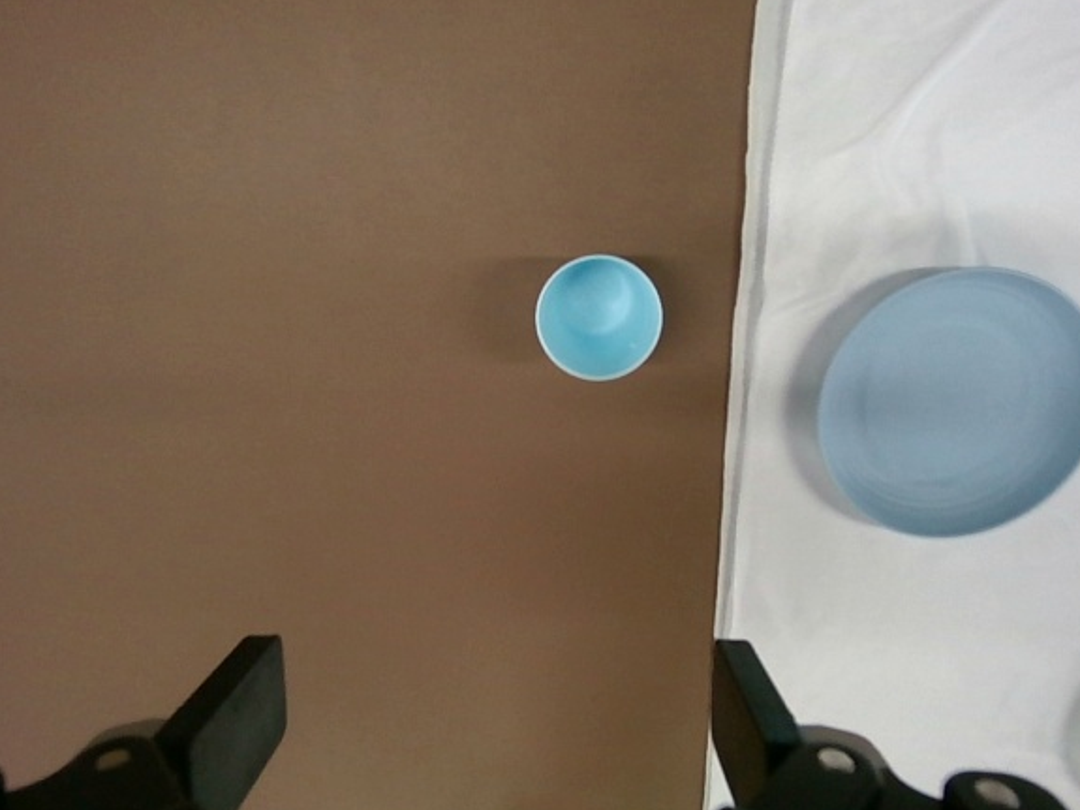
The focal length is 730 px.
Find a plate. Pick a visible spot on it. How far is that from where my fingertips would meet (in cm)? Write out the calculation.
Where the fingertips would meet: pixel (497, 681), depth ≈ 16.4 cm
Plate: pixel (960, 408), depth ≈ 52.0 cm
Ahead = object depth − fingertip depth = 52.0 − 16.4 = 35.6 cm
Right of the fingertips ≈ 31.1 cm
Down from the fingertips ≈ -6.1 cm
Straight-line distance = √(ahead² + right² + down²) = √(35.6² + 31.1² + (-6.1)²) = 47.7 cm
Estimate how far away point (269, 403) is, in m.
0.546
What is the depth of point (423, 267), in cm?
51.4
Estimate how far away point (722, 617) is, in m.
0.583
